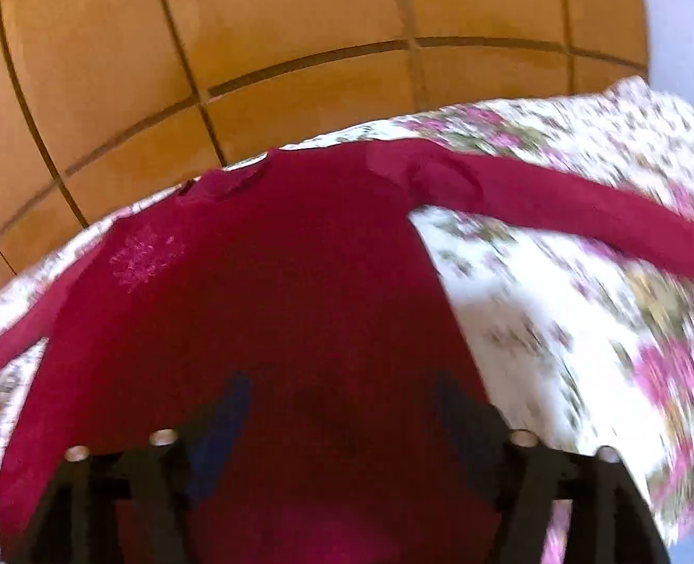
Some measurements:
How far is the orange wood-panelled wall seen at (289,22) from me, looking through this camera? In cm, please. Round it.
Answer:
About 39 centimeters.
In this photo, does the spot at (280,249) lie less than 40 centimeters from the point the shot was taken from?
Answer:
Yes.
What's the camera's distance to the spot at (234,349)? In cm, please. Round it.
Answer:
About 20 centimeters.
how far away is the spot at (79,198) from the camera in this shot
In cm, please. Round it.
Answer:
About 51 centimeters.
